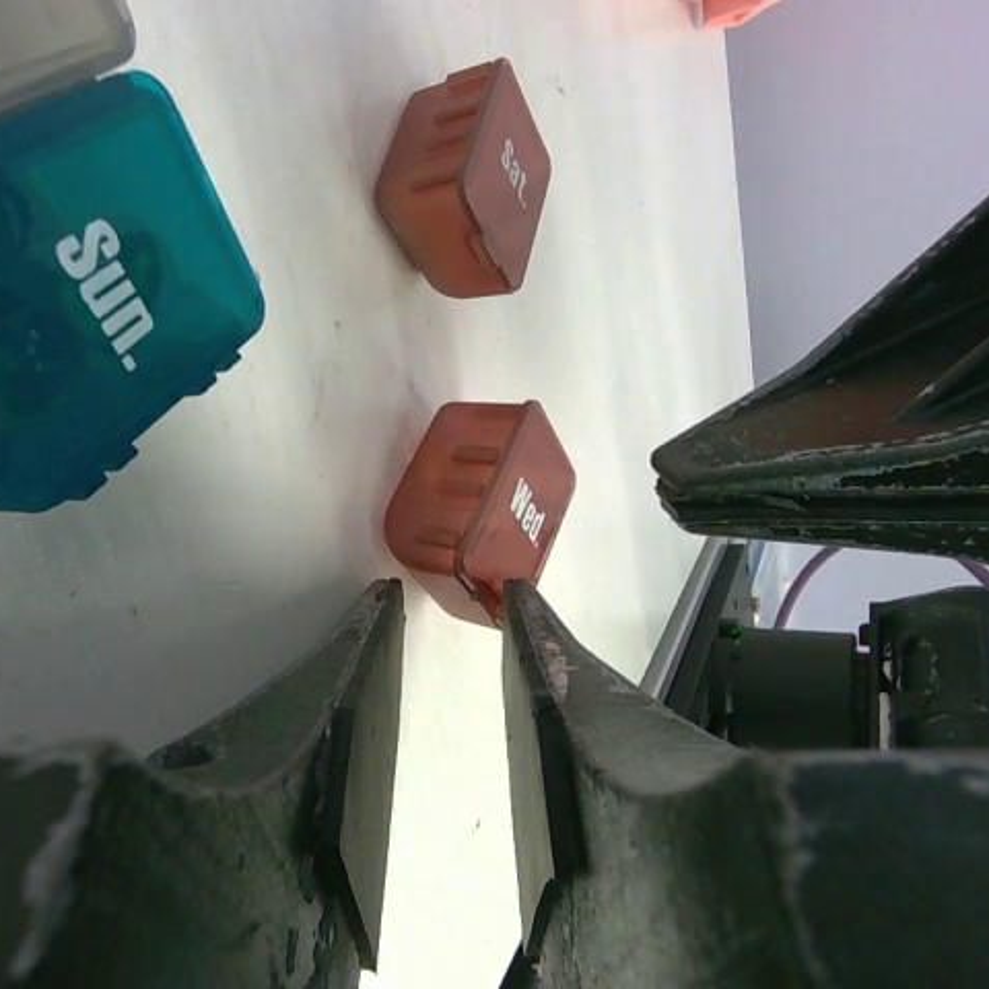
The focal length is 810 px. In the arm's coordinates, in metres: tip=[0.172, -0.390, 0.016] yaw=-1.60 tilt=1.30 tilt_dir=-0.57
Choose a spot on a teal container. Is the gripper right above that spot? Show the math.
Teal container: at (19, 289)
Spot straight below the gripper: (446, 597)
Gap right in the picture ≈ -0.093 m
Gap up in the picture ≈ 0.027 m
Picture right, in the arm's axes = (cos(yaw), sin(yaw)) = (cos(-1.60), sin(-1.60)) = (-0.029, -1.000)
Picture up, in the arm's axes = (-sin(yaw), cos(yaw)) = (1.000, -0.029)
Move = gap right × picture right + gap up × picture up = -0.093 × (-0.029, -1.000) + 0.027 × (1.000, -0.029) = (0.030, 0.092) m
New position = tip + move = (0.172, -0.390) + (0.030, 0.092) = (0.202, -0.298) m
Length of the move = √(0.030² + 0.092²) = 0.097 m
Lined up (within 0.02 m)? 0.097 ≥ 0.02, so no
